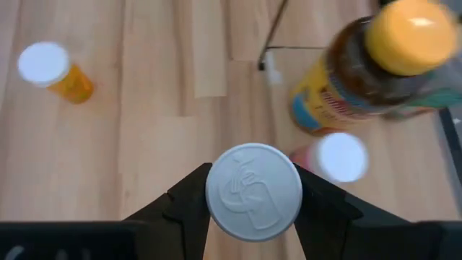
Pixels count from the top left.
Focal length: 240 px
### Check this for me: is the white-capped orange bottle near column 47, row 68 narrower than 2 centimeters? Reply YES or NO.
NO.

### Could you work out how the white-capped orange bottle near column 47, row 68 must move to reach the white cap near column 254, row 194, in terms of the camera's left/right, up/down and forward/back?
Right 18.9 centimeters, down 8.3 centimeters, back 15.1 centimeters.

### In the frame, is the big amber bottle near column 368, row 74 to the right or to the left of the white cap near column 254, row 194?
Right.

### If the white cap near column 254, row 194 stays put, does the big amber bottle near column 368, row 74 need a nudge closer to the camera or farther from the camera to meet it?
Closer.

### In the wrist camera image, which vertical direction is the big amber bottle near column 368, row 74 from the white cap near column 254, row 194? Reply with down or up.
Up.

